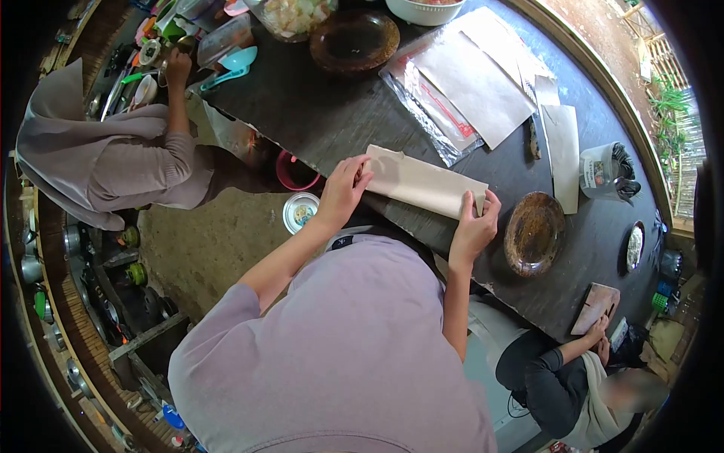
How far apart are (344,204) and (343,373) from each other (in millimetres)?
292

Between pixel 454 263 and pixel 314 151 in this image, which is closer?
pixel 454 263

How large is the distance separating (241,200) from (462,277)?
1532 millimetres

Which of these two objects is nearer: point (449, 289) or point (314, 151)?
point (449, 289)

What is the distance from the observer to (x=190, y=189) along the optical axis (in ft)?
1.955

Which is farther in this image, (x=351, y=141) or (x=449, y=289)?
(x=351, y=141)

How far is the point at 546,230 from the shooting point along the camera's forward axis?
42.0cm

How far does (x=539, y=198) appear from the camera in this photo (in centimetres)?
40.3

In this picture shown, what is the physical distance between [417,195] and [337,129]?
21.9 cm

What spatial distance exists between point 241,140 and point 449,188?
1.137 m

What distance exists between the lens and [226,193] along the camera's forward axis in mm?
1485

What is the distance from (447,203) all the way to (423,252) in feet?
0.416

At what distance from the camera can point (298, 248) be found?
0.414 m

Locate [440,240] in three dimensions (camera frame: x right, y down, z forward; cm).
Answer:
(17.3, 4.8, 47.1)

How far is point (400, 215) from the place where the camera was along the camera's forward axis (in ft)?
1.555

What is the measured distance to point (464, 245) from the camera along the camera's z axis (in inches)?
15.56

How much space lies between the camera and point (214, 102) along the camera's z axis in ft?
1.619

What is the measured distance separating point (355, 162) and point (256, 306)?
0.990ft

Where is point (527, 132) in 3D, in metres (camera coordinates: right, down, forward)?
(0.393, -0.198, 0.407)

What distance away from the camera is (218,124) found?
0.877 meters

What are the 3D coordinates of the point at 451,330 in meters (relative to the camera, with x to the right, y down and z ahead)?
(0.183, 0.221, 0.394)
